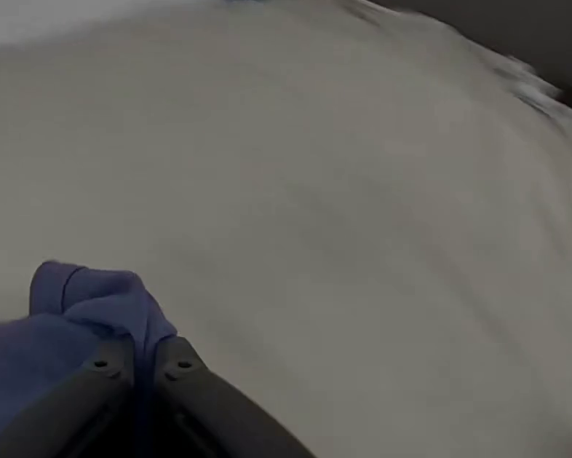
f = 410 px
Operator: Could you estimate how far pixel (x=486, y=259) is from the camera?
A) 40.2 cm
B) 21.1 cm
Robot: A
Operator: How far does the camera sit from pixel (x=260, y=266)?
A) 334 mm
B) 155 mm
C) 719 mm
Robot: A
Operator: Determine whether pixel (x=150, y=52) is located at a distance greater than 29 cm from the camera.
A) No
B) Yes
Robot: B
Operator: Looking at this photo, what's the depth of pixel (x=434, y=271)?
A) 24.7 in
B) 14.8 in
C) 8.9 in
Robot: B
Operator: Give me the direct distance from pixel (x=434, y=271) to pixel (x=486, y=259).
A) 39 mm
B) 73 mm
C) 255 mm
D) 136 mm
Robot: B
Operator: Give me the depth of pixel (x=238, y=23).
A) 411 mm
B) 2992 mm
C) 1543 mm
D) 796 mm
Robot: D
